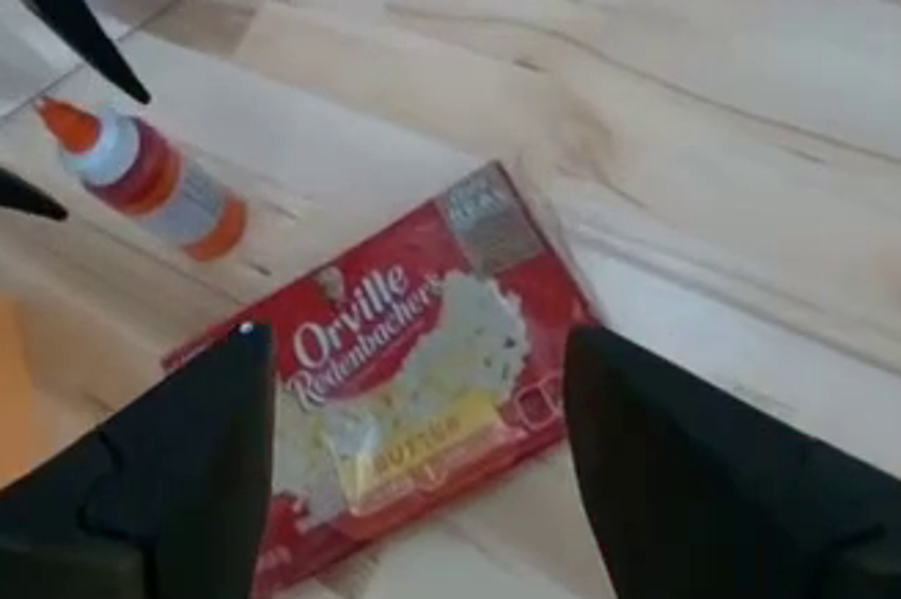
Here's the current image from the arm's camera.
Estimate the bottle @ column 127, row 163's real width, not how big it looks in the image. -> approximately 3.1 centimeters
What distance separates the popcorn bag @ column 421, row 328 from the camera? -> approximately 34.0 centimeters
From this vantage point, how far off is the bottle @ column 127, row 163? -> approximately 32.8 centimeters
